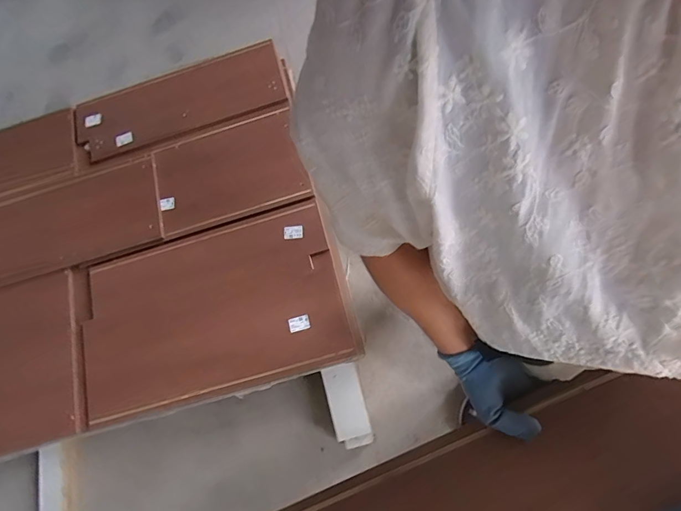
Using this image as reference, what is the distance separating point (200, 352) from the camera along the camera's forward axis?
1.23m

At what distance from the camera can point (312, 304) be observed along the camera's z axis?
1230 mm

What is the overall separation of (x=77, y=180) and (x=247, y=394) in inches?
39.84

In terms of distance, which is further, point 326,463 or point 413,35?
point 326,463

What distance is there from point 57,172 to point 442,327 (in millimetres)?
1584

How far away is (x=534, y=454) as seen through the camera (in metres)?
0.43

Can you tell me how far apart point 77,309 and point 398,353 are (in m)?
1.11

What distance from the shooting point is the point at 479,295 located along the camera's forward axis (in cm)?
29.4

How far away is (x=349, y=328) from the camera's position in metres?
1.18

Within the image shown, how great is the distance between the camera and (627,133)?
167 millimetres

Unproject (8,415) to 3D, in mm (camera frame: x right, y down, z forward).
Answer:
(-1300, 624, 1533)

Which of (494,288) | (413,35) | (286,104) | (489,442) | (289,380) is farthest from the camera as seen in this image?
(286,104)

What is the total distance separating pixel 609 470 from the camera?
393 millimetres

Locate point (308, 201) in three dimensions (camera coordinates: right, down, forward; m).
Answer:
(-0.109, -0.184, 1.332)

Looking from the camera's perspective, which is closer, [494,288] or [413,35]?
[413,35]

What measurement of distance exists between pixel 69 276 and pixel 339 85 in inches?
60.90

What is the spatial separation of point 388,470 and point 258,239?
37.11 inches

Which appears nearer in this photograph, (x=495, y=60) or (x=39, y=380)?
(x=495, y=60)

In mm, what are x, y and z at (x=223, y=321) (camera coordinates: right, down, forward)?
(-370, 209, 1246)

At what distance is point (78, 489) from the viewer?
4.393 ft

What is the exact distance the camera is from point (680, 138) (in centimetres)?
15.6

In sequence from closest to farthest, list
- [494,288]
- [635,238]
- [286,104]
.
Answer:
[635,238] → [494,288] → [286,104]

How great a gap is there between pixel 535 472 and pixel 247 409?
3.588 feet
